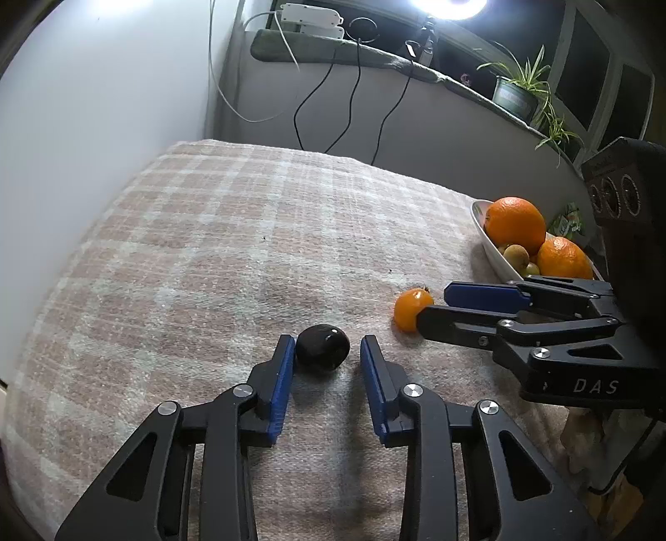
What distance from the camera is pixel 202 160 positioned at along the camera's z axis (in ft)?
0.785

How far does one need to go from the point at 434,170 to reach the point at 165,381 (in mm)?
705

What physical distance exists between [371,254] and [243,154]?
19.7cm

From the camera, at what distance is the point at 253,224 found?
0.184m

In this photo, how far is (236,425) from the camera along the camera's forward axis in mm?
62

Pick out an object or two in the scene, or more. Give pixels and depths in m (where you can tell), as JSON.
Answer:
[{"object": "checked cloth", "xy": [249, 232], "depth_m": 0.176}, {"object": "potted plant", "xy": [520, 89]}]

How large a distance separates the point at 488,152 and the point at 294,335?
28.75 inches

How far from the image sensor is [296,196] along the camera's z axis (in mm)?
223

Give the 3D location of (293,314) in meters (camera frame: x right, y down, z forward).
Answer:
(-0.019, 0.021, 0.138)

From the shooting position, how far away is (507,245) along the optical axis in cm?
21.1

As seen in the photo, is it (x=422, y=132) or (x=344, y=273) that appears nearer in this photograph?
(x=344, y=273)

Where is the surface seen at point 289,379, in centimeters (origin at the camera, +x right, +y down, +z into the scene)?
(-1.6, 4.2, 9.9)

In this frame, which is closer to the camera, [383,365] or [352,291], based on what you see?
[383,365]

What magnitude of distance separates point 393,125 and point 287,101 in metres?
0.251

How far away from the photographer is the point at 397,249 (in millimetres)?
202

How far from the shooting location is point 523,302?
4.85 inches

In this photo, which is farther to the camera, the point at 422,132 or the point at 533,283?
the point at 422,132

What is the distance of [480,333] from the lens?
99mm
